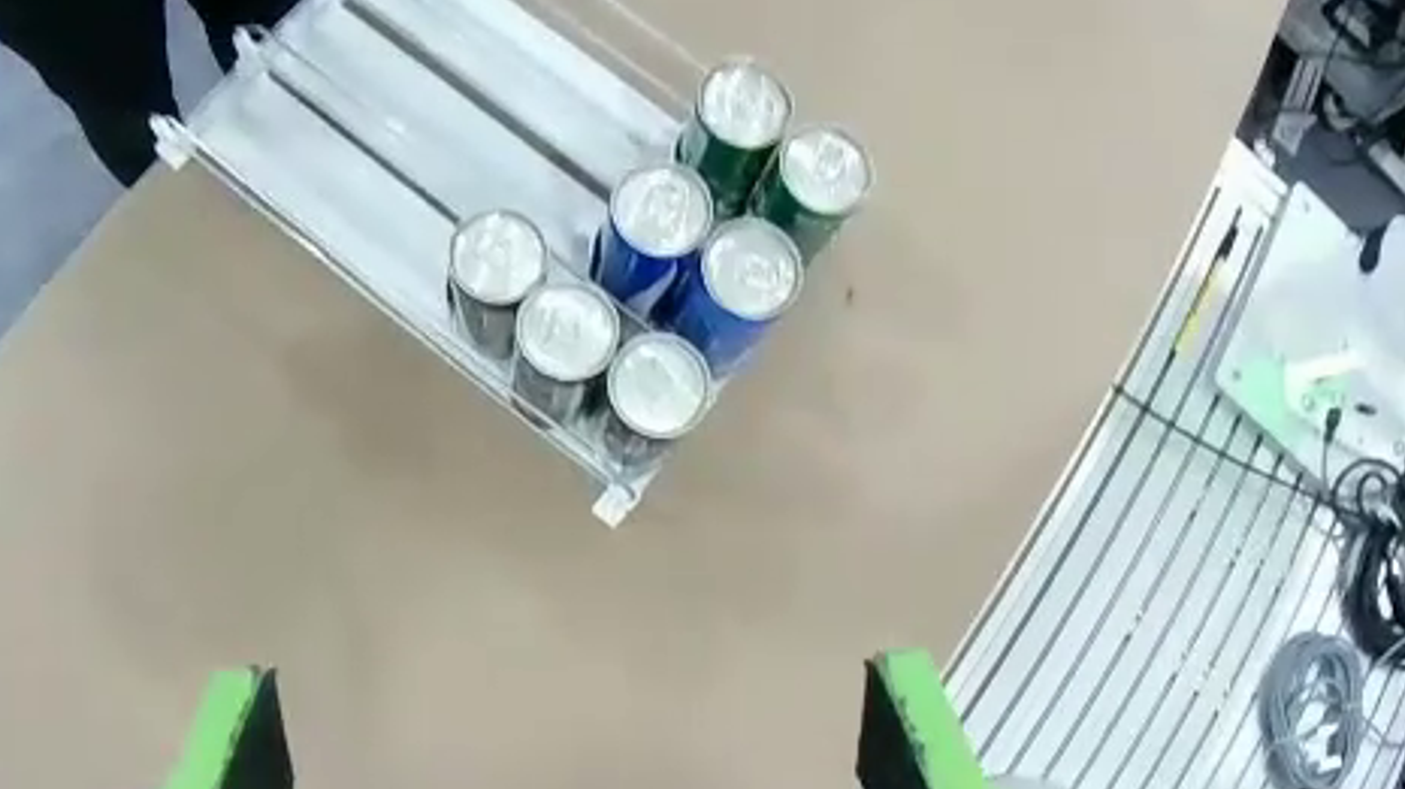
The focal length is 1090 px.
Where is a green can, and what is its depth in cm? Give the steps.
Location: (741, 107)
Edges: (693, 117), (772, 156)
Size in pixels = √((772 − 693)² + (156 − 117)²) = 88 px
Actual size ≈ 4.6 cm
Depth = focal length × actual size / size in pixels = 1090 × 4.6 / 88 = 57.0 cm
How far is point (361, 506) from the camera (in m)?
0.632
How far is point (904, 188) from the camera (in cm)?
70.9
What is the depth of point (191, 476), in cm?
62.8
